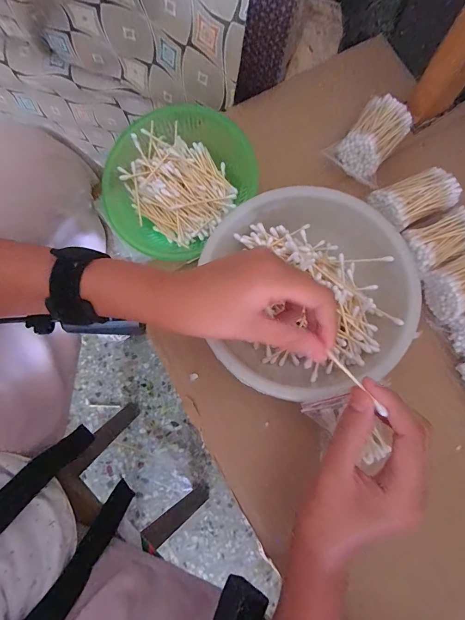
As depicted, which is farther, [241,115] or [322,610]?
[241,115]

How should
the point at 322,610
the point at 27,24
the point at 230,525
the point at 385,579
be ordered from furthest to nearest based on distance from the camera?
the point at 230,525, the point at 27,24, the point at 385,579, the point at 322,610

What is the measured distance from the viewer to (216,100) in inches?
15.60

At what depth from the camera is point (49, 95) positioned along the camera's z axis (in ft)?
1.768

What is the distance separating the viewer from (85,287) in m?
0.231

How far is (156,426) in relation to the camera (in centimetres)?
75.4

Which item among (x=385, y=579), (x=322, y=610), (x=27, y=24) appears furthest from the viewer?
(x=27, y=24)

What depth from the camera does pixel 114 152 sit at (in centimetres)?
34.8

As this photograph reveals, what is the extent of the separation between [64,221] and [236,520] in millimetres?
703

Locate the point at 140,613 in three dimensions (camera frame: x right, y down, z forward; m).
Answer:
(-0.093, 0.308, 0.327)

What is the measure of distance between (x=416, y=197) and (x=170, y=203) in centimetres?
25.6

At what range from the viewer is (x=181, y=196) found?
347mm

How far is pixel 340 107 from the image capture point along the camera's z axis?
41.5 centimetres

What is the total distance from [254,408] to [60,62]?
54.8 centimetres

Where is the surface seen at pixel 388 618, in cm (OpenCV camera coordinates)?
(15.6, 30.9, 32.2)

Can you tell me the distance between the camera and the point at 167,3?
33.8 cm

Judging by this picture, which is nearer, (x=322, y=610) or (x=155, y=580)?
(x=322, y=610)

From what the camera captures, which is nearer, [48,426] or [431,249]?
[431,249]

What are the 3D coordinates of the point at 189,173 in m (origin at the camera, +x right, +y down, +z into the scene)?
(-0.047, -0.149, 0.352)

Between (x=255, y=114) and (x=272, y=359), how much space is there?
31.2 centimetres

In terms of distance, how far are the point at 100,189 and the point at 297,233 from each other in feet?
0.700

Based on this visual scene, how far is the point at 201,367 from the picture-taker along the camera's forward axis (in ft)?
1.114

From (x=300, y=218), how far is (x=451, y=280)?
0.505 ft
